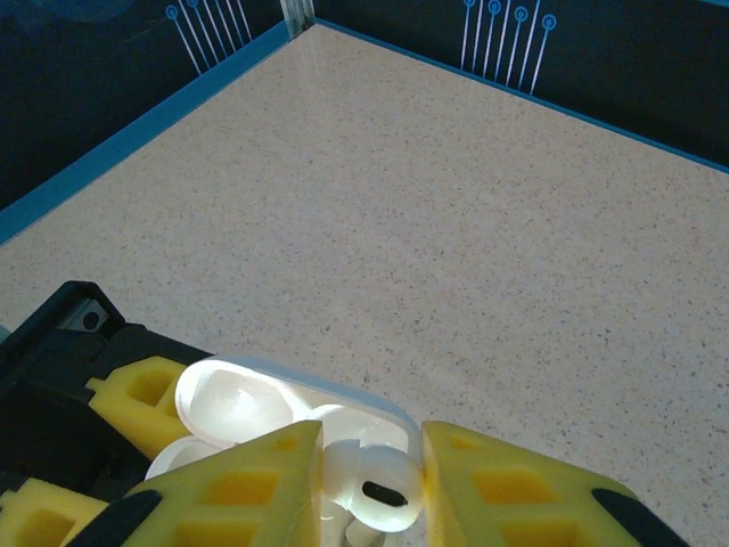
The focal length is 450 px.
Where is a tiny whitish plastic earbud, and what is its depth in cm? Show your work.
Pixel: (376, 481)
Edge pixels: (364, 524), (380, 446)
Size in the image = sqrt((380 - 364)**2 + (524 - 446)**2) = 80 px
Actual size ~ 1.5 cm
Distance = focal length * actual size / size in the image = 450 * 1.5 / 80 = 8.4 cm
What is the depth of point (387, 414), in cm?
9.7
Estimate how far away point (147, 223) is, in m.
0.531
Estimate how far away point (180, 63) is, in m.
0.674
